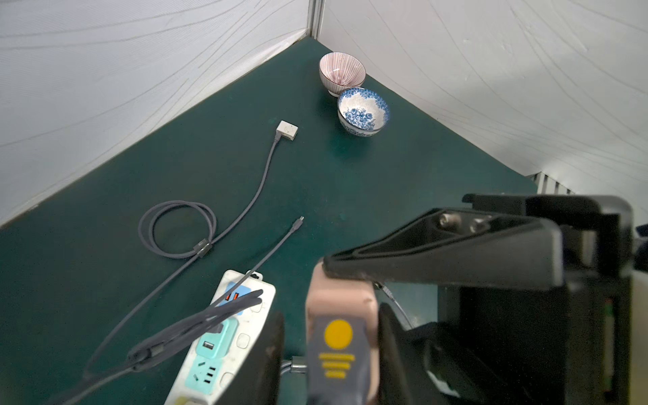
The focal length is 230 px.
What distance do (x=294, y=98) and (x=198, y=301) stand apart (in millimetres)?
439

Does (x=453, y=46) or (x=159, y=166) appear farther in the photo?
(x=453, y=46)

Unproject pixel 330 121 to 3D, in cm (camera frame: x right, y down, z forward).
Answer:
(2.4, -16.3, 53.6)

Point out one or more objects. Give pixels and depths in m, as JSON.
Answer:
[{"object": "blue bowl", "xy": [362, 114], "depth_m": 0.538}, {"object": "teal plug", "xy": [210, 347], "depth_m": 0.255}, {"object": "white power strip", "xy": [245, 337], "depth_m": 0.302}, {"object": "pink block", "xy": [339, 298], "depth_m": 0.084}, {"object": "green table", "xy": [385, 183], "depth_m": 0.485}, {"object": "pink striped bowl", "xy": [342, 74], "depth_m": 0.567}]

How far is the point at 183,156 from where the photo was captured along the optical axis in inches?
17.11

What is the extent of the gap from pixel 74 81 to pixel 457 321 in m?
0.518

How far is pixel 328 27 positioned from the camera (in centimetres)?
67.3

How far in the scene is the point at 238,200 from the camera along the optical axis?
415mm

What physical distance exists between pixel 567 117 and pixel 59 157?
37.39 inches

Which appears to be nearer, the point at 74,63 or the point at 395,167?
the point at 74,63

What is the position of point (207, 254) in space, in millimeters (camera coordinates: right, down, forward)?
(-182, 90, 366)

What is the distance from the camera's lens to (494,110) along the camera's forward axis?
21.64 inches

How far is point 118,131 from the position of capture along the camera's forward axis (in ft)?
1.347

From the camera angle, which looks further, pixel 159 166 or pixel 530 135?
pixel 530 135

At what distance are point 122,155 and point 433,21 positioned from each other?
69.5 cm

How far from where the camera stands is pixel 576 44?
0.408 m

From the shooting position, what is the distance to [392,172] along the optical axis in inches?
19.71

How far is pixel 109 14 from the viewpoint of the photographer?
1.037 feet
